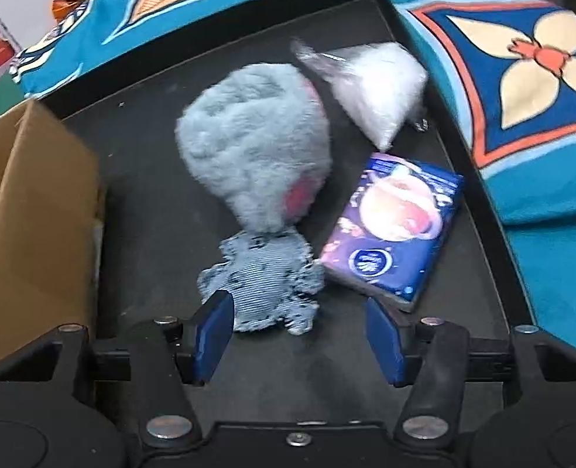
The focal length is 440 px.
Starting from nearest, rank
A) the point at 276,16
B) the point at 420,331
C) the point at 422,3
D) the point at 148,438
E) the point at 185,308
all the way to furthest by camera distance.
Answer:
the point at 148,438
the point at 420,331
the point at 185,308
the point at 422,3
the point at 276,16

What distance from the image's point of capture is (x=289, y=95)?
7.77 inches

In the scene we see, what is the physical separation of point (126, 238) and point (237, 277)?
0.101 meters

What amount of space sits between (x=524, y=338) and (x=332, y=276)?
0.120 metres

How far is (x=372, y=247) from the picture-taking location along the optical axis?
0.621 ft

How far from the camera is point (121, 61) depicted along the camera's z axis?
326 mm

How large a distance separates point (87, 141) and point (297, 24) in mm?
196

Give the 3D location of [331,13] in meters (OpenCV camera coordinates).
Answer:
(0.033, -0.167, 0.303)

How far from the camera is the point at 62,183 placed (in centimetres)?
22.9

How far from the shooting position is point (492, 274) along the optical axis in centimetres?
18.5

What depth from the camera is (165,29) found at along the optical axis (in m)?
0.388

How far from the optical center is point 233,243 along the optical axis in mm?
221

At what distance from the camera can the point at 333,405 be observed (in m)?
0.180

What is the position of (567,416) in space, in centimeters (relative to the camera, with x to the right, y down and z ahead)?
(4.3, 3.0, 5.4)

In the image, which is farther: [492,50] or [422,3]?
[422,3]

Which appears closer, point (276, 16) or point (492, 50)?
point (492, 50)

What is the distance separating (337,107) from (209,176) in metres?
0.101

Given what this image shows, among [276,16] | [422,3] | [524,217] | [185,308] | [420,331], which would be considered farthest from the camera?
[276,16]

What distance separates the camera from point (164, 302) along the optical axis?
0.232 m

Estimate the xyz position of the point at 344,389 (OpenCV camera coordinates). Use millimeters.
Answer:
(24, 68, 182)

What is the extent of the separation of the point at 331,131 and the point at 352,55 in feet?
0.164

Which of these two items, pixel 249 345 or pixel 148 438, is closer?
pixel 148 438

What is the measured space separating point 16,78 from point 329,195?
0.482 metres
